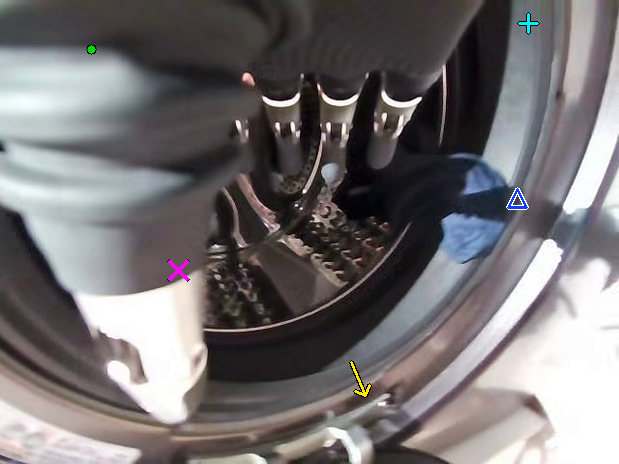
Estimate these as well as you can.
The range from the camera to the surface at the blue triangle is 226 millimetres.
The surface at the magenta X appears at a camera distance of 72 millimetres.
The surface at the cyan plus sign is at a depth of 184 millimetres.
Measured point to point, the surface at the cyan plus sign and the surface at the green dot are 247 millimetres apart.
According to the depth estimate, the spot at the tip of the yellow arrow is 244 millimetres from the camera.
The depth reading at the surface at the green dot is 43 millimetres.
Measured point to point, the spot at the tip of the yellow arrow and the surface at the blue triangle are 190 millimetres apart.
